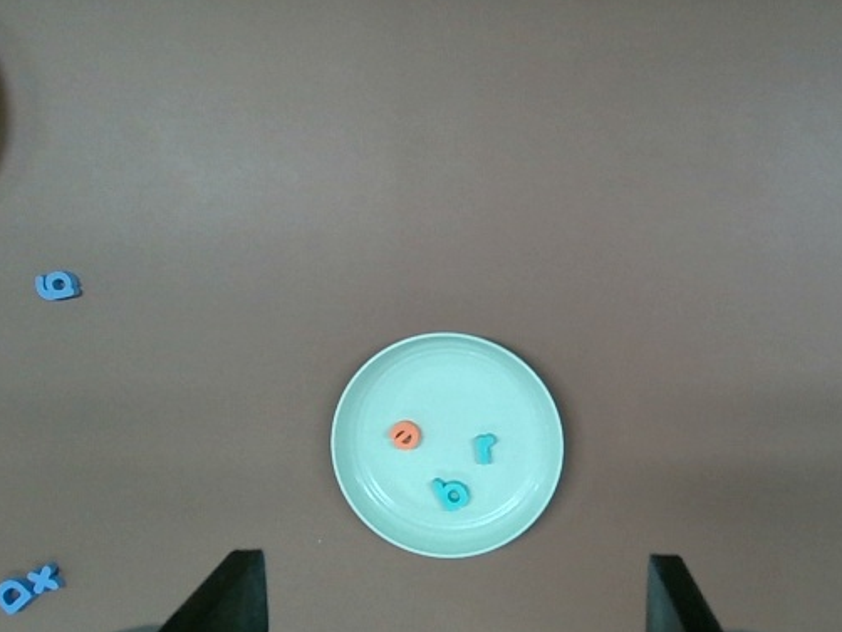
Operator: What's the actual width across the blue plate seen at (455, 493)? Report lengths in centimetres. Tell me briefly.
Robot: Width-wise, the blue plate seen at (455, 493) comes in at 19.7cm.
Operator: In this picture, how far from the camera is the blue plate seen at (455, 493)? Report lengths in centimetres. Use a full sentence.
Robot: The distance between the camera and the blue plate seen at (455, 493) comes out to 57.2cm.
